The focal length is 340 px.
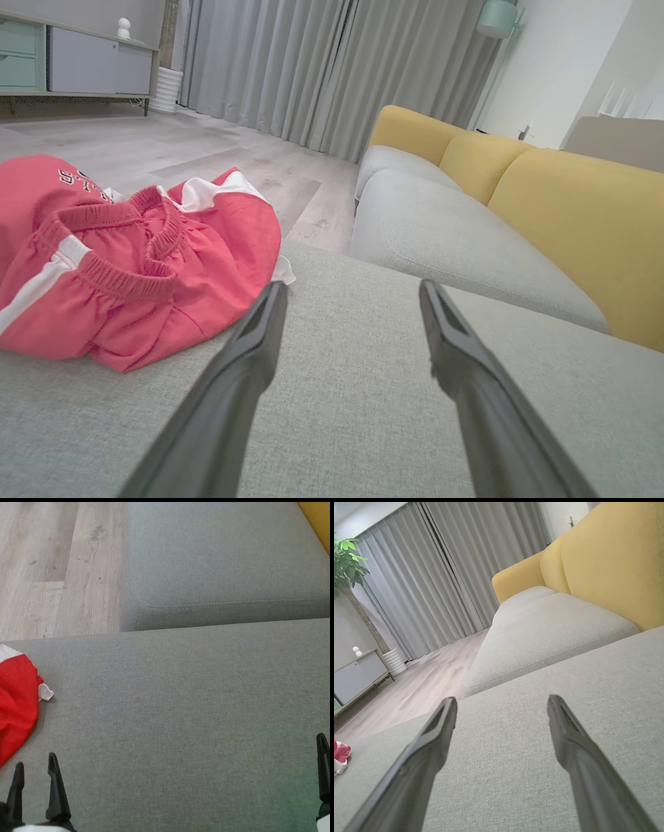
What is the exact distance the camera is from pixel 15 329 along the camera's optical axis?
19.5cm

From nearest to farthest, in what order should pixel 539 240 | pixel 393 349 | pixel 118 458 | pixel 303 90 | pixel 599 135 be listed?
pixel 118 458 → pixel 393 349 → pixel 539 240 → pixel 599 135 → pixel 303 90

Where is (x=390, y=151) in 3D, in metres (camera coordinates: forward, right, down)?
(2.368, 0.409, -0.678)

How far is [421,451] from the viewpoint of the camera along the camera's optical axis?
0.22 meters

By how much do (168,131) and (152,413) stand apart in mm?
2671

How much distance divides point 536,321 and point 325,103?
3.49 metres

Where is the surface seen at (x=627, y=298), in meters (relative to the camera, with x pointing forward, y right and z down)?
(0.718, 0.681, 0.113)

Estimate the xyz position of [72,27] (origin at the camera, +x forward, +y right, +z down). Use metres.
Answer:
(1.813, -1.362, -1.165)

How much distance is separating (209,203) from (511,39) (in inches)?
144.31

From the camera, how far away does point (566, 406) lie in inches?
11.50

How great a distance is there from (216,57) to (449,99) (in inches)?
94.19

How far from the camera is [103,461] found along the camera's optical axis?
0.17 metres

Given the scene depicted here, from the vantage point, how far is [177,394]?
8.49 inches

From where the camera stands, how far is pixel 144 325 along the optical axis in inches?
8.92

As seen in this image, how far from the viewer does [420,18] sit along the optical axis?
320.4cm

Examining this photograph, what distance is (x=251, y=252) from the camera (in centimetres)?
31.1

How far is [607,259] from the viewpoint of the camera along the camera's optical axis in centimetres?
81.6

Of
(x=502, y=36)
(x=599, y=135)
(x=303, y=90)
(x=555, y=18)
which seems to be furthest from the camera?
(x=303, y=90)

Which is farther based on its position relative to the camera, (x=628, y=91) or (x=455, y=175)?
(x=455, y=175)

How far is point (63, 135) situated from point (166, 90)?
1.38m

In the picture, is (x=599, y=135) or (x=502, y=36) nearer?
(x=599, y=135)

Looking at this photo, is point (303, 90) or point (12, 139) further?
point (303, 90)

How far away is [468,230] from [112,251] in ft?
2.68
